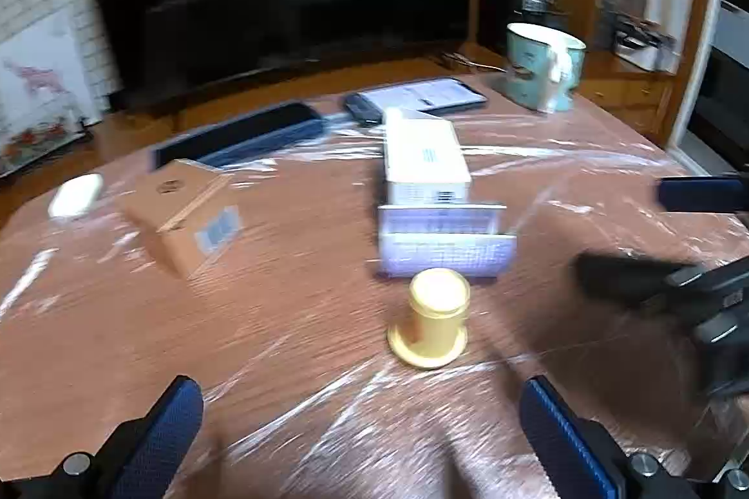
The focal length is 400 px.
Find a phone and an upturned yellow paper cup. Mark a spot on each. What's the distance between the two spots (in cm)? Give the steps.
Phone: pixel (417, 97), depth ≈ 37.1 cm
Upturned yellow paper cup: pixel (429, 320), depth ≈ 16.6 cm
Difference in the image plane ≈ 20.3 cm
Depth difference = 37.1 - 16.6 = 20.5 cm
Straight-line distance = sqrt(difference in the image plane^2 + depth difference^2) = sqrt(20.3^2 + 20.5^2) = 28.9 cm
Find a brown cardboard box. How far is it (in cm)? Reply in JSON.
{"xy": [187, 219], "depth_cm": 21.5}
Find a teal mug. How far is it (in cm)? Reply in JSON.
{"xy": [543, 69], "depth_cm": 33.1}
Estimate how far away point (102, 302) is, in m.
0.228
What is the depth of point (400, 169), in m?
0.225
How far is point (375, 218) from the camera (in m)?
0.264
